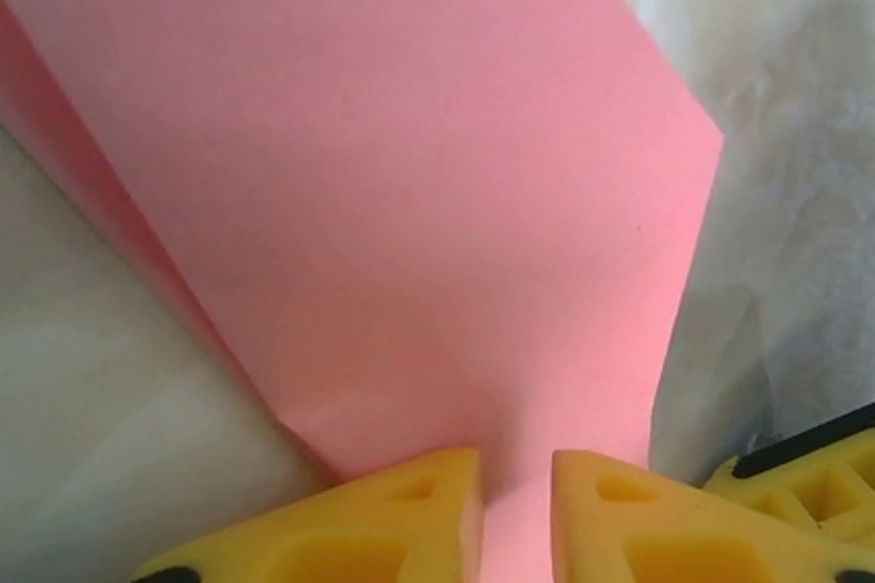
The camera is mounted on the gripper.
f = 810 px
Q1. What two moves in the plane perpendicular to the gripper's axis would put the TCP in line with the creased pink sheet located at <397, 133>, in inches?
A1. To center the creased pink sheet located at <397, 133> on the tool axis, the gripper moves 0.5in left and 1.6in up.

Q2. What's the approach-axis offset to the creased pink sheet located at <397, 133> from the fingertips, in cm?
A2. The creased pink sheet located at <397, 133> is 0.7cm ahead.

